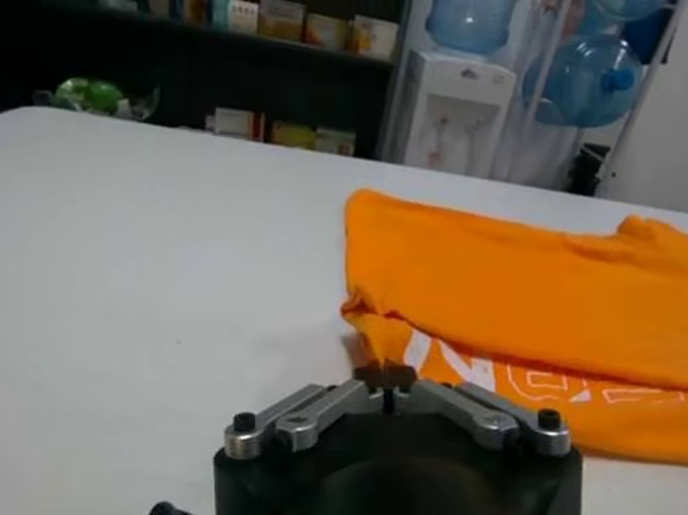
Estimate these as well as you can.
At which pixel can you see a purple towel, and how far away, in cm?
No purple towel in view, so I can't say.
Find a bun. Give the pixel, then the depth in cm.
I'd need a view that shows the bun, and this one doesn't.
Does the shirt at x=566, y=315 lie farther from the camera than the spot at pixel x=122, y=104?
no
